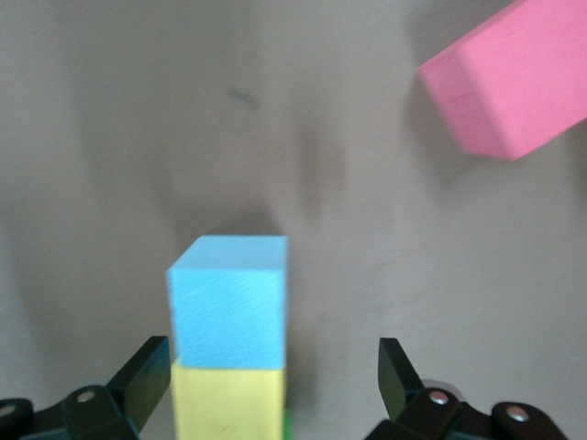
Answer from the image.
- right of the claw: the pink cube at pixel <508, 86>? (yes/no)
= yes
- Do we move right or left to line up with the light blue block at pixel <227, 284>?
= left
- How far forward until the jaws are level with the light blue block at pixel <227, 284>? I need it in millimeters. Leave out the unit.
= 16
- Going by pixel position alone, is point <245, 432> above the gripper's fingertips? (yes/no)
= no
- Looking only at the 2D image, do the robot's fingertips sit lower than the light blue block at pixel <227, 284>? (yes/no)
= yes
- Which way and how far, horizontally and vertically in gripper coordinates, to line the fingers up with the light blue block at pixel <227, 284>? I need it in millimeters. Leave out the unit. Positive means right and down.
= [-24, -31]
